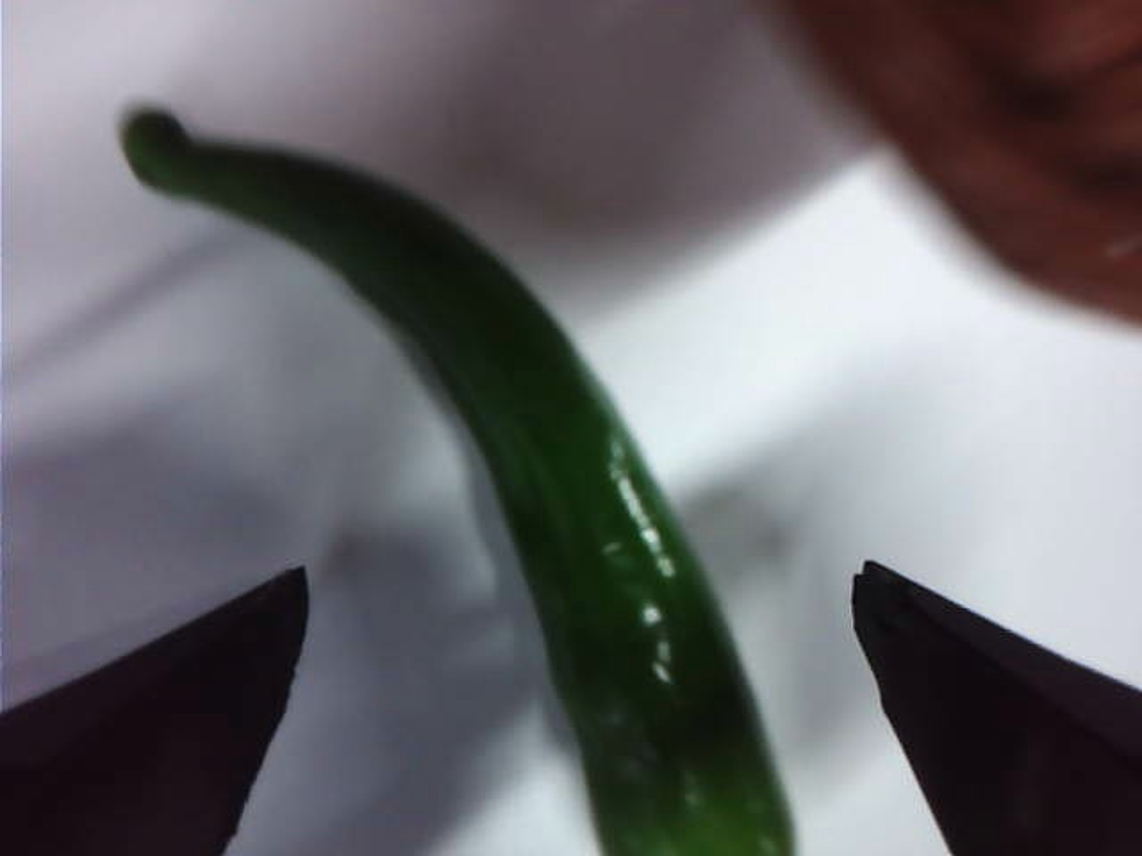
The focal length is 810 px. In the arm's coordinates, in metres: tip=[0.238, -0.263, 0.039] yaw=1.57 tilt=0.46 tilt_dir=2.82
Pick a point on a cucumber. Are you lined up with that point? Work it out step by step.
Cucumber: pixel (571, 518)
Going straight down, the gripper lands at: (584, 592)
Error right in the picture ≈ -0.004 m
Error up in the picture ≈ 0.012 m
Picture right, in the arm's axes = (cos(yaw), sin(yaw)) = (cos(1.57), sin(1.57)) = (0.001, 1.000)
Picture up, in the arm's axes = (-sin(yaw), cos(yaw)) = (-1.000, 0.001)
Move = error right × picture right + error up × picture up = -0.004 × (0.001, 1.000) + 0.012 × (-1.000, 0.001) = (-0.012, -0.004) m
Target = tip + move = (0.238, -0.263) + (-0.012, -0.004) = (0.226, -0.267) m
Length of the move = √((-0.012)² + (-0.004)²) = 0.013 m
Lined up (within 0.02 m)? 0.013 < 0.02, so yes
